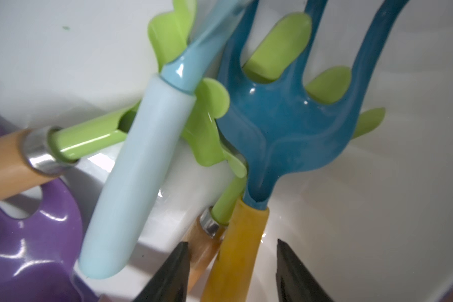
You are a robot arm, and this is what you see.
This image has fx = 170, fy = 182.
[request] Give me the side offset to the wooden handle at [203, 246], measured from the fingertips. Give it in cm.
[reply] left by 1.7 cm
